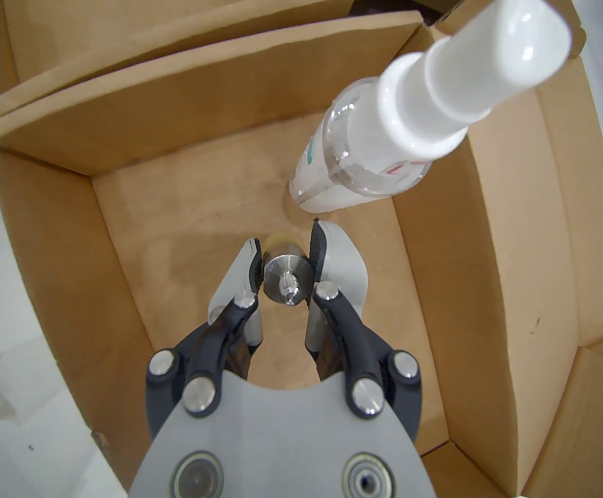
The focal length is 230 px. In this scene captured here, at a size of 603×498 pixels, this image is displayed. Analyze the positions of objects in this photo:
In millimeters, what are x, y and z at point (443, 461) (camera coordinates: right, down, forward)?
(133, 199, 178)

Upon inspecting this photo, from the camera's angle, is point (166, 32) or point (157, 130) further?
point (157, 130)

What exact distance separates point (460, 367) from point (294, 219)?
0.17m

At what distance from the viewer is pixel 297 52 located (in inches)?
4.04

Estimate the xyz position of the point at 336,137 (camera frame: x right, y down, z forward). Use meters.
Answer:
(0.013, -0.032, 0.072)

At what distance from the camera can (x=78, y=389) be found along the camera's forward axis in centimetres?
9.4

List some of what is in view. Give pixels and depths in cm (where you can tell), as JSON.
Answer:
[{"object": "small metal cylinder", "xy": [287, 278]}, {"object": "white-capped bottle", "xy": [376, 151], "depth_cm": 6.0}]

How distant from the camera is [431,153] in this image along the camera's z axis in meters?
0.05

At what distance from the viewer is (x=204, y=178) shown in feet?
0.51

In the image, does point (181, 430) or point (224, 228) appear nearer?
point (181, 430)

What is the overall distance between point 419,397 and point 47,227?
6.81 inches

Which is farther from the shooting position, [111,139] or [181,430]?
[111,139]

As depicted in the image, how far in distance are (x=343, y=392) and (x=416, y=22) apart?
16.1 cm

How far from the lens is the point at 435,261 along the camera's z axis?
15.6 cm

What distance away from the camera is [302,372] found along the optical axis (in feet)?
0.56

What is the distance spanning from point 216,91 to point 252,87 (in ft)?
0.06

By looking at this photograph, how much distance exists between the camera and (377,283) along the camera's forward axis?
17.8cm

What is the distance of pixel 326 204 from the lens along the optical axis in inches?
4.61
